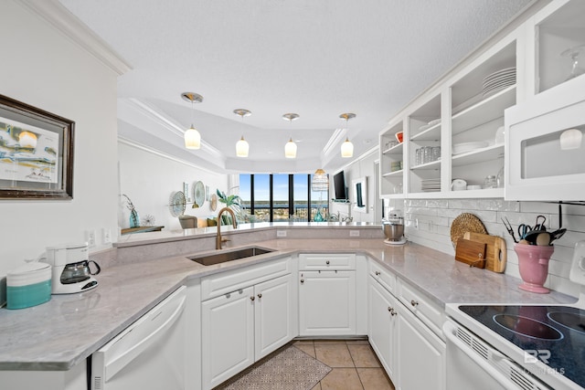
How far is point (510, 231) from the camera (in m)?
1.54
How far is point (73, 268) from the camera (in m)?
1.24
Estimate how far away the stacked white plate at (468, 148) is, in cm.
157.3
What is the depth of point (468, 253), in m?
1.73
